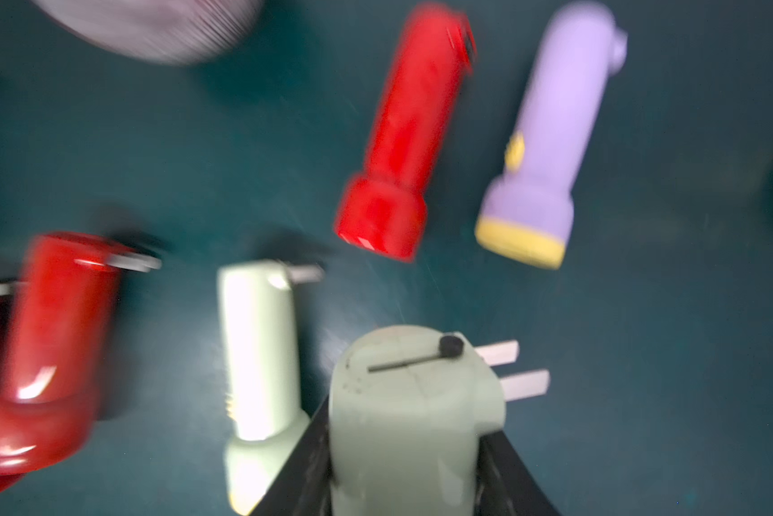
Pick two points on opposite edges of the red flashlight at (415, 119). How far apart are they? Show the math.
True span ≈ 12.1 cm
Endpoints: (370, 249), (454, 11)
Span in pixels = √((454 − 370)² + (249 − 11)²) = 252 px
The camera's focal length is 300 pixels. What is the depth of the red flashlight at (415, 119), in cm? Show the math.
Depth = focal length × true span / span in pixels = 300 × 12.1 / 252 = 14.4 cm
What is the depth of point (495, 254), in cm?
19.1
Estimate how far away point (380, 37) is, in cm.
19.0
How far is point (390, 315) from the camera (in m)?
0.194
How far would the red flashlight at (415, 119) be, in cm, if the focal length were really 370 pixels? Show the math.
Depth = focal length × true span / span in pixels = 370 × 12.1 / 252 = 17.8 cm
